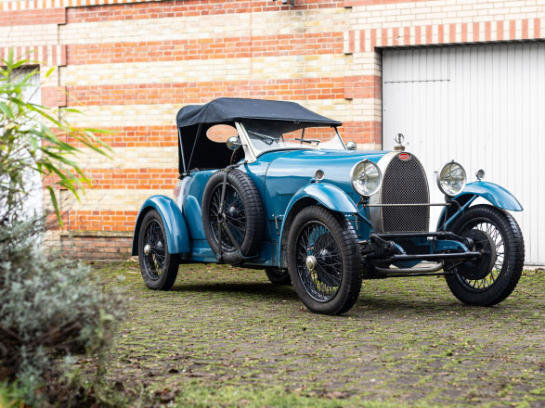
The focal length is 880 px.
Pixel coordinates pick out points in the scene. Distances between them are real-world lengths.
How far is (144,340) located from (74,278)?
6.73ft

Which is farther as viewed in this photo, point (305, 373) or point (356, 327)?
point (356, 327)

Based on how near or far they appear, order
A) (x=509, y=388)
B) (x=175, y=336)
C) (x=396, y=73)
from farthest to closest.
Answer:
(x=396, y=73), (x=175, y=336), (x=509, y=388)

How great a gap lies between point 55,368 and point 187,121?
564 cm

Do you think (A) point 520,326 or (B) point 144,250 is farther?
(B) point 144,250

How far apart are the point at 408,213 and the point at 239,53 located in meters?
5.62

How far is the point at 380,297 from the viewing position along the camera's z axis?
8.36 metres

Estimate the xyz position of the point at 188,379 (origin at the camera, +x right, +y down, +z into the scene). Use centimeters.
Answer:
(-44, 93, 471)

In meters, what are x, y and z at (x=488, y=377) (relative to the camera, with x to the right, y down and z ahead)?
(1.16, 0.94, 4.72)

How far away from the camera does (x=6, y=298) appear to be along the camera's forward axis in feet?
12.1

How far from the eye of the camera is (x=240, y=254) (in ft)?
26.7

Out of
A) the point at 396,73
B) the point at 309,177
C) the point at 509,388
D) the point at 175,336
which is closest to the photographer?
the point at 509,388

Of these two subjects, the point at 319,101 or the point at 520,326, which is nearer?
the point at 520,326

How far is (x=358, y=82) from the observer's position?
11822 millimetres

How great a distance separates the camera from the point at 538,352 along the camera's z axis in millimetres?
5431

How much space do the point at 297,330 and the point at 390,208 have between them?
5.24 ft

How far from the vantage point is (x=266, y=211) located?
812 cm

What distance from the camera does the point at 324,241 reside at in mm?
7219

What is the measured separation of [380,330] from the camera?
6.34m

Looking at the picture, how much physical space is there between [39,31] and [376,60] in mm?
5176

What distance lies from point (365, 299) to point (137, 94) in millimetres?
6088

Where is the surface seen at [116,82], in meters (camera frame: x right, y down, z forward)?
(-2.29, -1.79, 13.08)

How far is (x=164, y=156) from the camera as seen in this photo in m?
12.8
